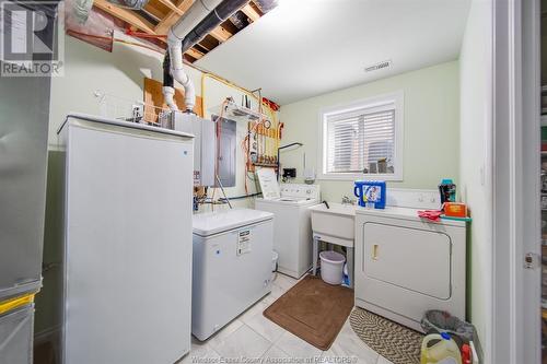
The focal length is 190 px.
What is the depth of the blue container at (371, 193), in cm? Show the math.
Edge pixels: (353, 192), (386, 192)
Real span ≈ 34.2 cm
Span in pixels = 386 - 353 = 33 px
Distance from the camera = focal length · real span / span in pixels = 190 · 34.2 / 33 = 196.9 cm
